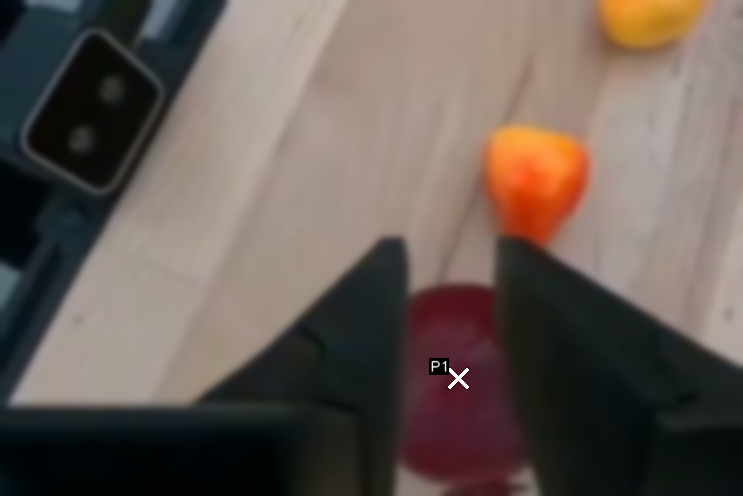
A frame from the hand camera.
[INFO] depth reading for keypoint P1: 15.4 centimetres
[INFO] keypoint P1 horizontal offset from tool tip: 0.7 centimetres right
